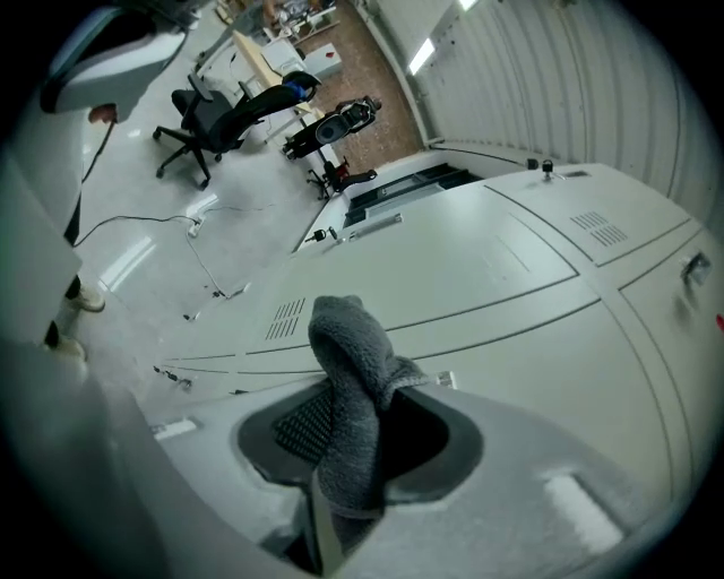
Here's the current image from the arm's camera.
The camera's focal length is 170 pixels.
Of the door at 475,271 and the cloth at 352,386, the one nearer the lens is the cloth.
Measured from the camera, point 493,326 is 11 centimeters away.
Seen from the camera, point 300,200 lies at a depth of 235 centimeters.
